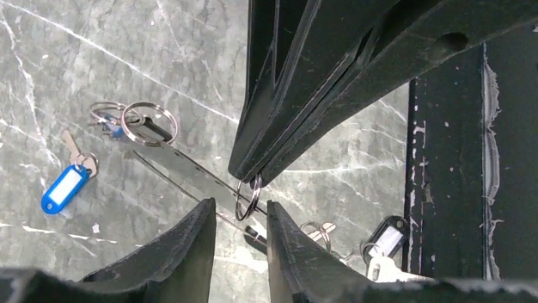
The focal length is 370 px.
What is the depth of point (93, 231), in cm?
31.1
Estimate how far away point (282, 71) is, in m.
0.115
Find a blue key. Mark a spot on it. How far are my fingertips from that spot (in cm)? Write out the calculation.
Where the fingertips would meet: at (240, 207), depth: about 14.9 cm
Blue key: at (73, 177), depth: about 31.8 cm
Ahead = object depth - fingertip depth = 31.8 - 14.9 = 16.9 cm
Right of the fingertips: about -15.1 cm
Down from the fingertips: about -0.5 cm
Straight-line distance = sqrt(ahead^2 + right^2 + down^2) = sqrt(16.9^2 + (-15.1)^2 + (-0.5)^2) = 22.7 cm
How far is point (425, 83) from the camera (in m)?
0.340
